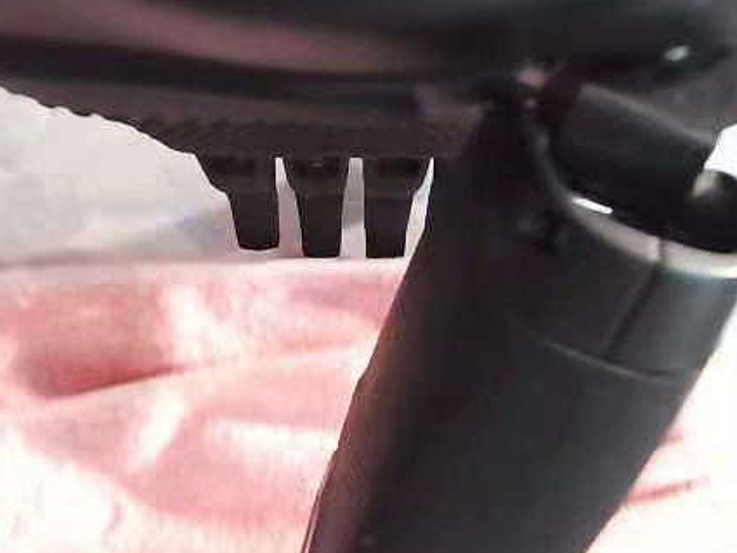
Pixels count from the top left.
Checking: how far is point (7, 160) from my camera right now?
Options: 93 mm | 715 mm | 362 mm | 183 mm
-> 183 mm
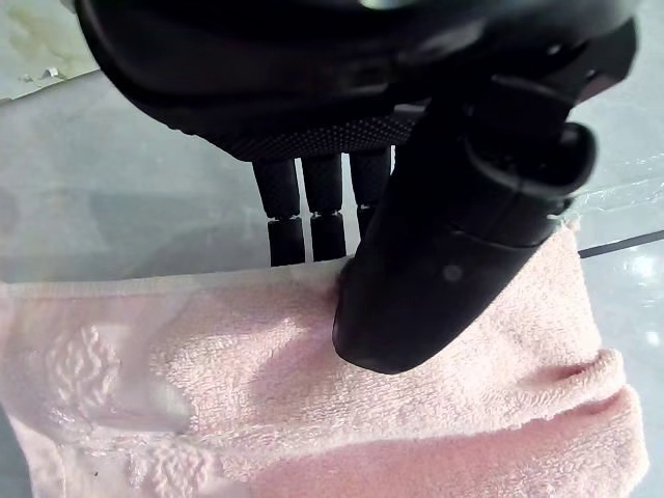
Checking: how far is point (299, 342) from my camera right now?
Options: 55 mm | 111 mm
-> 111 mm
